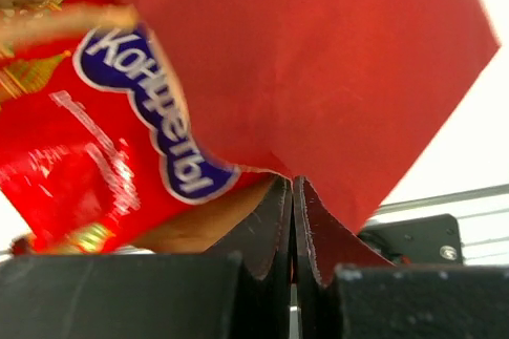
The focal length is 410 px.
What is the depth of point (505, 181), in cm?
40.3
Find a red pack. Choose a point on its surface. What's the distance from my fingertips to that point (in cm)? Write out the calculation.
Where the fingertips would meet: pixel (293, 185), depth ≈ 14.9 cm
Red pack: pixel (72, 123), depth ≈ 19.0 cm
Forward = object depth - fingertip depth = 19.0 - 14.9 = 4.1 cm
Right of the fingertips ≈ -10.3 cm
Down from the fingertips ≈ -2.4 cm
Straight-line distance = √(forward² + right² + down²) = √(4.1² + (-10.3)² + (-2.4)²) = 11.3 cm
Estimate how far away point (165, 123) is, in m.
0.200
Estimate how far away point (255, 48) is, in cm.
20.6
